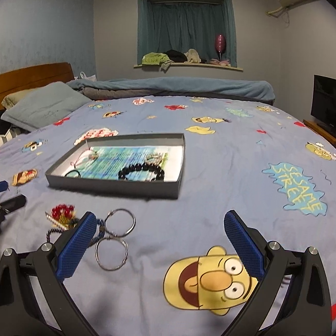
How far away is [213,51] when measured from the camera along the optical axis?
218.3 centimetres

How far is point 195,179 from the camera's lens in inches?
11.24

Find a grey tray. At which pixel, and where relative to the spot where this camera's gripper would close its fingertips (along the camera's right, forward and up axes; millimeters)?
(114, 191), offset (-84, 127, -1)

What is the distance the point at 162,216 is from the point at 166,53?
259.1cm

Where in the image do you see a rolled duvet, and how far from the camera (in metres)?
(173,87), 1.126 metres

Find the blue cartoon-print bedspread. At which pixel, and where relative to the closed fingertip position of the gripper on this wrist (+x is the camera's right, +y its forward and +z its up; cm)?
[238, 181], offset (13.6, 14.2, 1.4)

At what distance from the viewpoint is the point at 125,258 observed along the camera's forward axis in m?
0.17

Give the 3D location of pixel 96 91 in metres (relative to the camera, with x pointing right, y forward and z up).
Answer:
(-0.609, 1.163, 0.666)

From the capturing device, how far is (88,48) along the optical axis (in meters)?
1.67

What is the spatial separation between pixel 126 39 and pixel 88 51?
603 mm

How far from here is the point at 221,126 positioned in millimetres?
524

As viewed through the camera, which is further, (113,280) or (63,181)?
(63,181)

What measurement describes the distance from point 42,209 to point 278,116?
3.398 ft

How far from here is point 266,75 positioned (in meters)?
1.76

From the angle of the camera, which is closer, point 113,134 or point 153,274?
point 153,274

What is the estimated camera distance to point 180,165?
0.33 metres

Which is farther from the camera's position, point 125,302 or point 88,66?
point 88,66

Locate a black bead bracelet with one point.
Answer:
(141, 172)

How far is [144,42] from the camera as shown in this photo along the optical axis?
72.72 inches

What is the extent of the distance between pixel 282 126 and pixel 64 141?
0.90 meters

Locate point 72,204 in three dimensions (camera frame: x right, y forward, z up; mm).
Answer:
(-168, 238, -65)

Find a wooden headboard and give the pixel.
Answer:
(6, 85)
